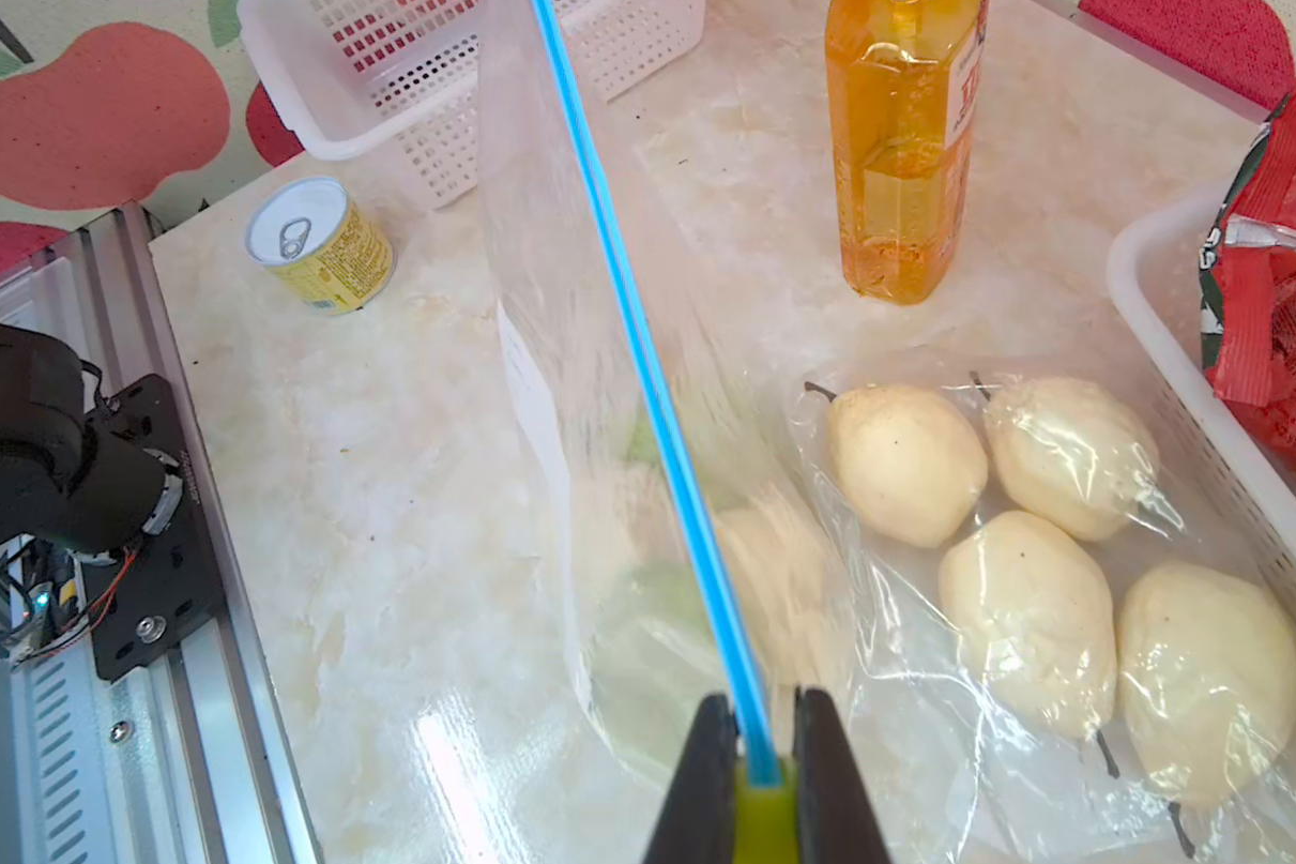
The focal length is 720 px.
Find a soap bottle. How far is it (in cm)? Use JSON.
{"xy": [909, 118], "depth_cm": 35.3}
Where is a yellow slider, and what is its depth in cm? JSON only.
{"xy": [765, 830], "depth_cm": 8.2}
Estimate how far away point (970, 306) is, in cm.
47.0
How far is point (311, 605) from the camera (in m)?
0.425
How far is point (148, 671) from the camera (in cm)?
41.9
